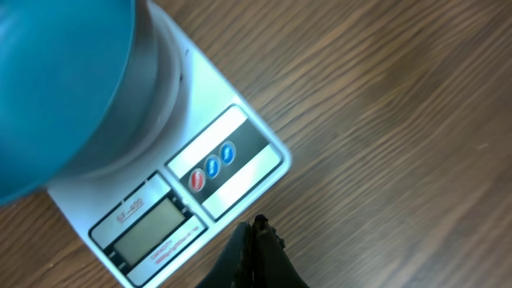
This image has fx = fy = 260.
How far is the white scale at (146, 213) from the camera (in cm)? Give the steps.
Real size ≈ 15.1 cm
Edges: (69, 222), (227, 80)
Size in pixels = √((227 − 69)² + (222 − 80)²) = 212 px
Distance from the camera = focal length × real size ÷ size in pixels = 260 × 15.1 ÷ 212 = 18.5 cm
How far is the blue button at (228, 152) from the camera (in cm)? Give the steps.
Real size ≈ 1.6 cm
Edges: (228, 142), (228, 164)
Size in pixels = 164 − 142 = 22 px
Distance from the camera = focal length × real size ÷ size in pixels = 260 × 1.6 ÷ 22 = 18.9 cm
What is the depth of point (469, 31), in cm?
20.1
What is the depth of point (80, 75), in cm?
17.6
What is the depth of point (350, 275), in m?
0.188
